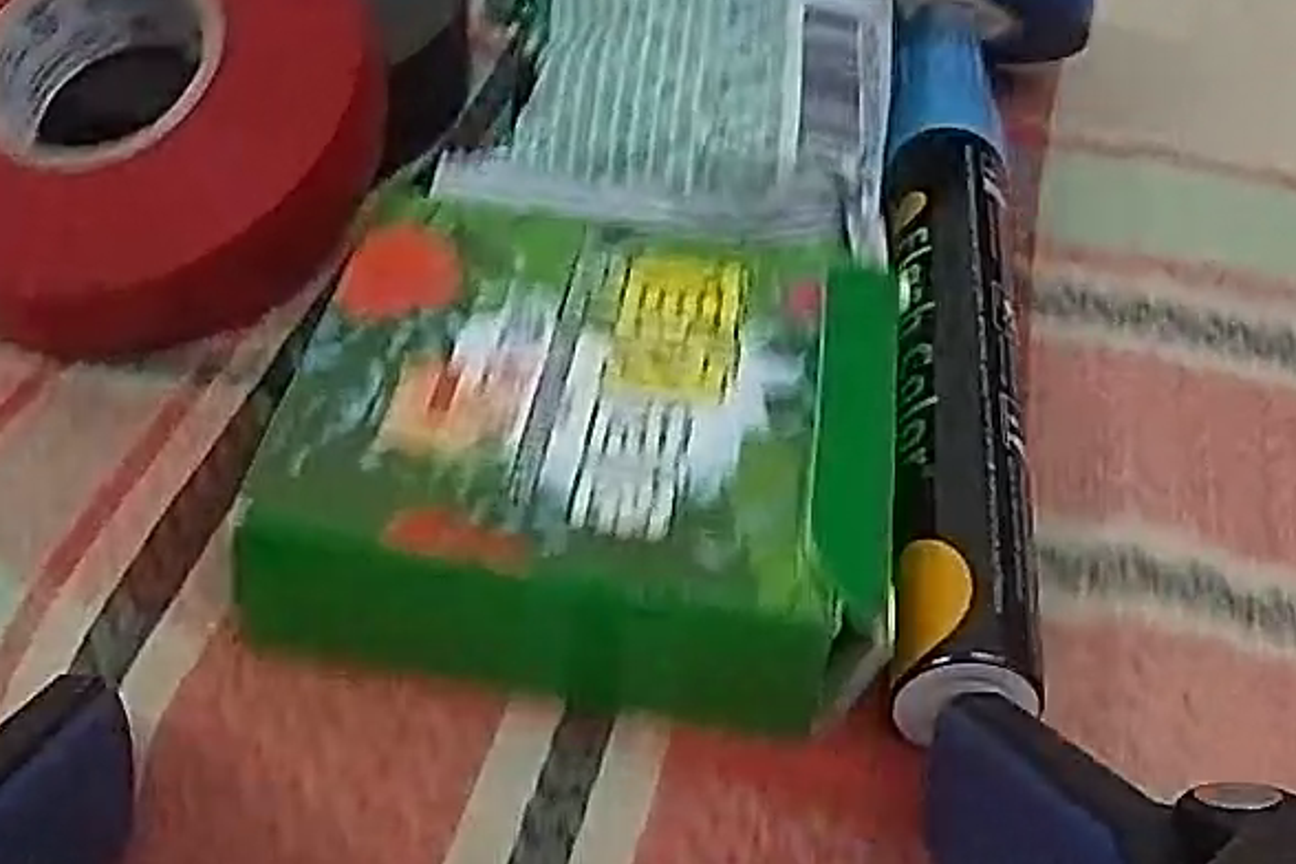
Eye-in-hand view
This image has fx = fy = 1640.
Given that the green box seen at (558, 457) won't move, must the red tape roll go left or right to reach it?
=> right
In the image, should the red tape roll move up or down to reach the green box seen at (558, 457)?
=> down
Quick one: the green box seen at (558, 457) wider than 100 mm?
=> no
